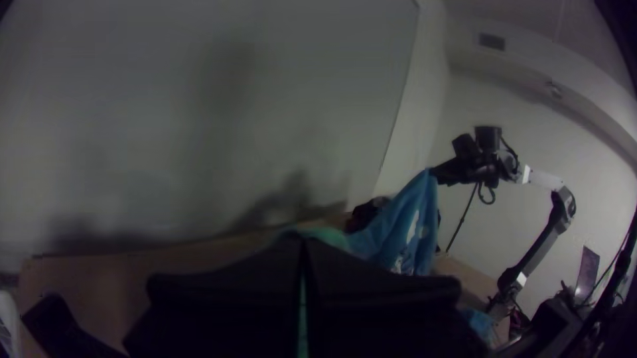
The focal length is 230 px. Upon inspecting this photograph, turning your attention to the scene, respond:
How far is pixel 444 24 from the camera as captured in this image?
1.284 metres

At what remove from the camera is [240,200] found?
69.6 cm

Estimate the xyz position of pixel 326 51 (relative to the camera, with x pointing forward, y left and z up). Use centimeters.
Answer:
(68.4, -8.1, 45.0)

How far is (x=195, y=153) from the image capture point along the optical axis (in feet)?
1.766

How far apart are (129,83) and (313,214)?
84.0 centimetres

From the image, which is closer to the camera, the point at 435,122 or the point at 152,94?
the point at 152,94

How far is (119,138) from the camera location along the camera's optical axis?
1.264 ft

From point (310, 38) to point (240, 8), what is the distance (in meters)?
0.257

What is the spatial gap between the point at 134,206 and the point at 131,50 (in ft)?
1.228

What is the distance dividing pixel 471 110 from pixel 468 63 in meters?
0.449

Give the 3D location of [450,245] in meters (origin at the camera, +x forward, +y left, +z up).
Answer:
(1.284, -1.013, -0.425)

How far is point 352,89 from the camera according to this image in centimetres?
84.4

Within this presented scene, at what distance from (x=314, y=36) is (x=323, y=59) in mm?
93

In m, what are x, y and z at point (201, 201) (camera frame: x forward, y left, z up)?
(0.601, 0.285, -0.052)

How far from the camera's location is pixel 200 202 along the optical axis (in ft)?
1.963

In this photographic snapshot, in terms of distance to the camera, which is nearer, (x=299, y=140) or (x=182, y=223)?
(x=182, y=223)

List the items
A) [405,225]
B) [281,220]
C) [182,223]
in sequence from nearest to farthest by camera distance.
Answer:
[405,225] → [182,223] → [281,220]

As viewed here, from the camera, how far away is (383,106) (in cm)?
105.4

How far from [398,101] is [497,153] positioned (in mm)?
857

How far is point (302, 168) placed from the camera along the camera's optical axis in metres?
0.832

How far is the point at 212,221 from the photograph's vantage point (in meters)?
0.650

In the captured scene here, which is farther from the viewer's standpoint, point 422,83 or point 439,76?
point 439,76

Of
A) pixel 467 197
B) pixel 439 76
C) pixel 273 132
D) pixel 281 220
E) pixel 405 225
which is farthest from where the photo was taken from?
pixel 439 76
